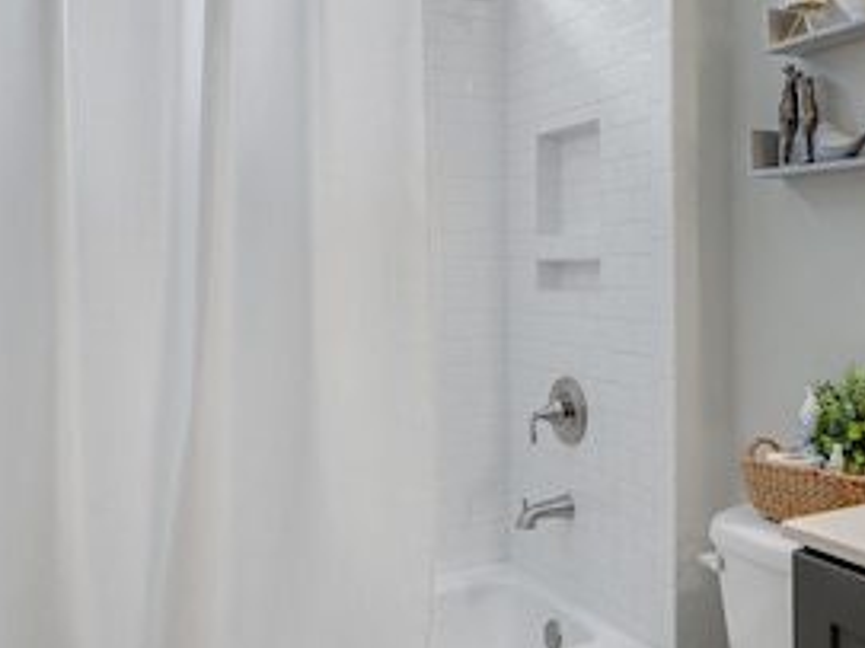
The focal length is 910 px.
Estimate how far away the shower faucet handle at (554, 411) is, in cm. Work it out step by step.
Endpoints: (566, 376), (566, 445)
Physical size ≈ 18.6 cm
Apparent size = 445 - 376 = 69 px
Distance from the camera = focal length * physical size / apparent size = 910 * 18.6 / 69 = 245.3 cm
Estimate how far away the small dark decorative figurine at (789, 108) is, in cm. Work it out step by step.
Endpoints: (791, 63), (787, 165)
Physical size ≈ 20.3 cm
Apparent size = sqrt((791 - 787)^2 + (165 - 63)^2) = 102 px
Distance from the camera = focal length * physical size / apparent size = 910 * 20.3 / 102 = 181.1 cm
